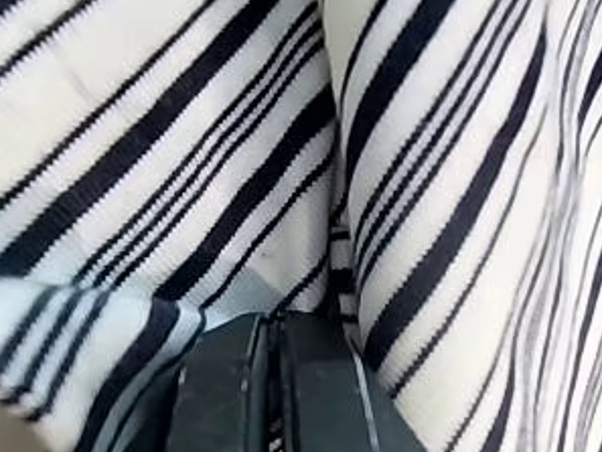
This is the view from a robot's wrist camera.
Prompt: What's the distance to the point at (426, 325) from the camera position? (in meters) Roughly is fine. Digits only.
Response: 0.09

Prompt: Camera-to-point at (369, 1) range? (in meters) Roughly is fine. Digits only.
Response: 0.09

Prompt: Could you estimate how far the point at (392, 424) is from the camera? (in meters) Roughly is fine. Digits only.
Response: 0.07

Prompt: Any idea how far the point at (404, 250) is from the point at (426, 325)? (in meters) Roughly is fine. Digits only.
Response: 0.01

Prompt: what depth is the point at (404, 250) at
(in meters) Roughly is fine. Digits only.
Response: 0.09

Prompt: please estimate depth for the point at (272, 175)
(in meters) Roughly is fine. Digits only.
Response: 0.10

Prompt: I want to know how far the point at (530, 71) is from the camera. (in meters) Roughly is fine. Digits only.
Response: 0.09

Prompt: At what distance from the camera does the point at (17, 211) appear? (in meters) Roughly is fine. Digits only.
Response: 0.07

